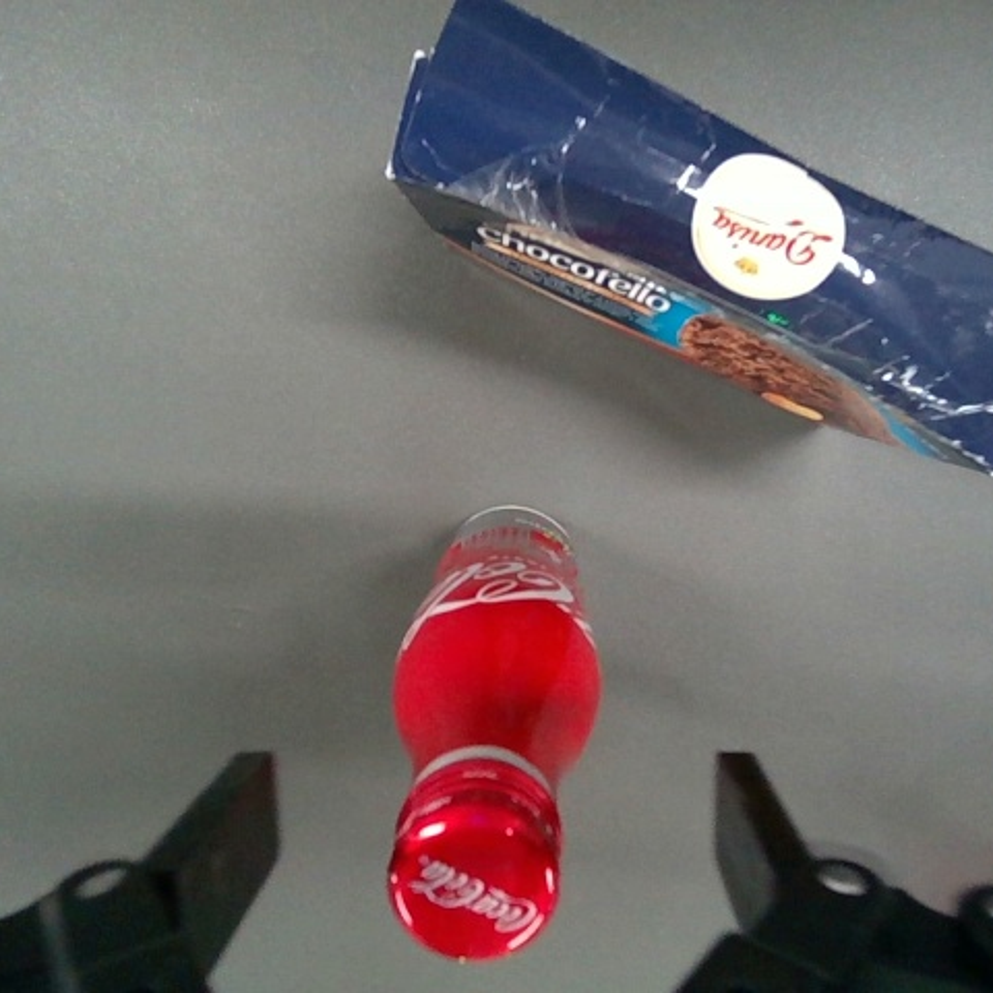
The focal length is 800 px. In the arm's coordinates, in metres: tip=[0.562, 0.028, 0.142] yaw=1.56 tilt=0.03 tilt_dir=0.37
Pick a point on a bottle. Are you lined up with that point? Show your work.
Bottle: at (497, 673)
Going straight down, the gripper lands at: (487, 771)
Gap right in the image ≈ 0.002 m
Gap up in the image ≈ 0.012 m
Image right, in the arm's axes = (cos(yaw), sin(yaw)) = (cos(1.56), sin(1.56)) = (0.011, 1.000)
Image up, in the arm's axes = (-sin(yaw), cos(yaw)) = (-1.000, 0.011)
Move = gap right * image right + gap up * image up = 0.002 * (0.011, 1.000) + 0.012 * (-1.000, 0.011) = (-0.012, 0.002) m
Goal = tip + move = (0.562, 0.028) + (-0.012, 0.002) = (0.550, 0.030) m
Distance to move = sqrt((-0.012)^2 + 0.002^2) = 0.012 m
Lined up (within 0.02 m)? 0.012 < 0.02, so yes
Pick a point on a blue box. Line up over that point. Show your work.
Blue box: at (557, 164)
Going straight down, the gripper lands at: (487, 771)
Gap right in the image ≈ 0.017 m
Gap up in the image ≈ 0.119 m
Image right, in the arm's axes = (cos(yaw), sin(yaw)) = (cos(1.56), sin(1.56)) = (0.011, 1.000)
Image up, in the arm's axes = (-sin(yaw), cos(yaw)) = (-1.000, 0.011)
Move = gap right * image right + gap up * image up = 0.017 * (0.011, 1.000) + 0.119 * (-1.000, 0.011) = (-0.119, 0.018) m
Goal = tip + move = (0.562, 0.028) + (-0.119, 0.018) = (0.443, 0.046) m
Distance to move = sqrt((-0.119)^2 + 0.018^2) = 0.120 m
Lined up already (within 0.02 m)? 0.120 >= 0.02, so no
